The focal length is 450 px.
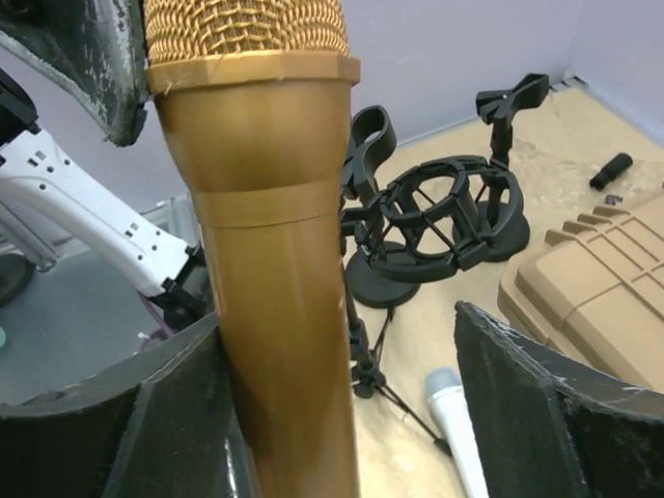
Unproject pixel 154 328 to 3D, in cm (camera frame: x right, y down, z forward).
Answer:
(-25.3, 11.3, 65.1)

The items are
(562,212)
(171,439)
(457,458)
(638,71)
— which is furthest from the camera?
(638,71)

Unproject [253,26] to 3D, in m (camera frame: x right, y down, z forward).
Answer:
(-0.015, -0.042, 0.087)

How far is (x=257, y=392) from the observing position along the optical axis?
0.369ft

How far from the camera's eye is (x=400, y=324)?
0.590 m

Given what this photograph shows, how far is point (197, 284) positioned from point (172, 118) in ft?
1.455

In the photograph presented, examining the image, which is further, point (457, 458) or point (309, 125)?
point (457, 458)

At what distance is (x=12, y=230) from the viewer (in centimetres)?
71.4

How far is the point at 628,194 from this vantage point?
2.137ft

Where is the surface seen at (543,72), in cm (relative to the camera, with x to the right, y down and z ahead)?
(41.7, -34.9, 86.9)

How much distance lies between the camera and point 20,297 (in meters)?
0.738

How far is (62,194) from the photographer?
1.457 ft

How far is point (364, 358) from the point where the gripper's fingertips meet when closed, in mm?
346

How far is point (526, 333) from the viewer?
1.225ft

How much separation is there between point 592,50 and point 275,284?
0.939 m

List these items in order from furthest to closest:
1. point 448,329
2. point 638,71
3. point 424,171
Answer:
point 638,71, point 448,329, point 424,171

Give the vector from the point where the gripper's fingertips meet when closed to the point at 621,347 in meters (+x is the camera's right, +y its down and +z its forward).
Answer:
(0.199, 0.041, 0.156)

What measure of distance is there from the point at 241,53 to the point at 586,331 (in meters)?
0.327

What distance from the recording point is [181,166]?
0.100 m

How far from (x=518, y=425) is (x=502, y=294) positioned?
32.5 cm

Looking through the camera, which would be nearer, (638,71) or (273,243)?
(273,243)

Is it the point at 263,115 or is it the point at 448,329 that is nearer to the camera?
the point at 263,115

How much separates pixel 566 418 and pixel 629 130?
0.851 metres

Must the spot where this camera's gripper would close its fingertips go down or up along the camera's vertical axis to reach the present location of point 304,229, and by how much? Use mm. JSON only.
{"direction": "up", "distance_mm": 33}

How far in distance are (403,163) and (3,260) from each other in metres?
0.695

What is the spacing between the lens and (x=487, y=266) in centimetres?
62.1

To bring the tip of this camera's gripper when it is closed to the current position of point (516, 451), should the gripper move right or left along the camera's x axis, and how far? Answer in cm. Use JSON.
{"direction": "right", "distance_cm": 3.1}
